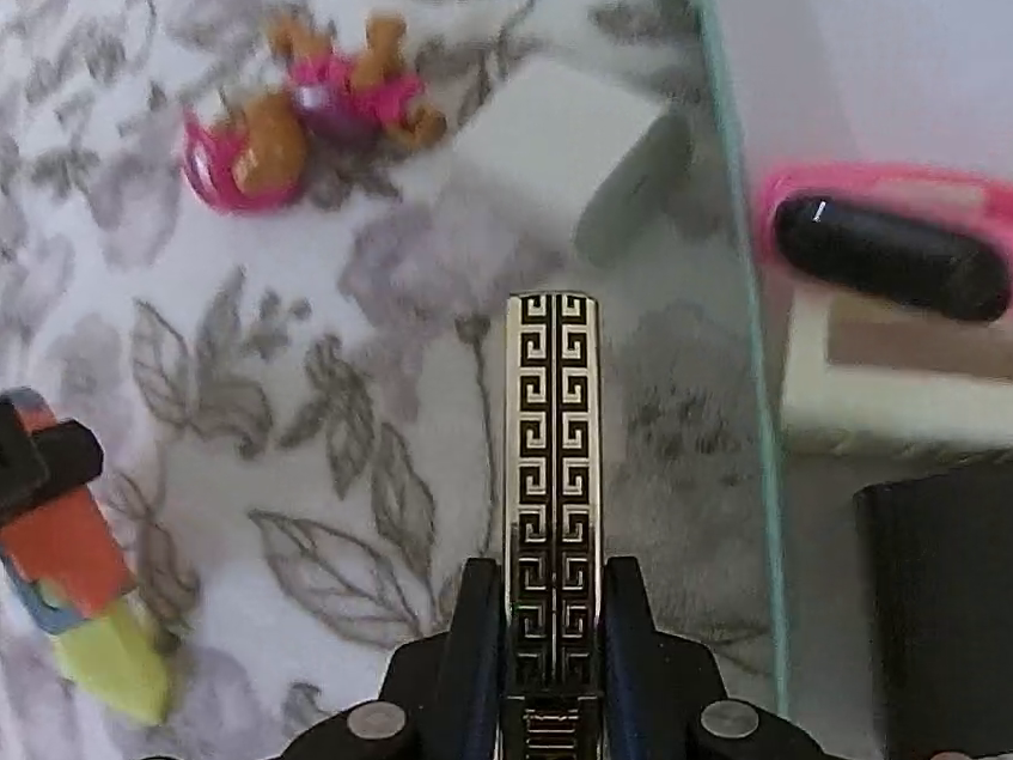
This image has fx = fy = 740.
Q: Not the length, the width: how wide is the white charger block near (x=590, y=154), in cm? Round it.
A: 5
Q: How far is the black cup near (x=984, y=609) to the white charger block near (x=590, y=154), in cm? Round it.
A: 12
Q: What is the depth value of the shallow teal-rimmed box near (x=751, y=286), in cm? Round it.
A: 13
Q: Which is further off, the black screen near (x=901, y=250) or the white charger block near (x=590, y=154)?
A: white charger block
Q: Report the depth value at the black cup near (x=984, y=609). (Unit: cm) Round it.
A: 10
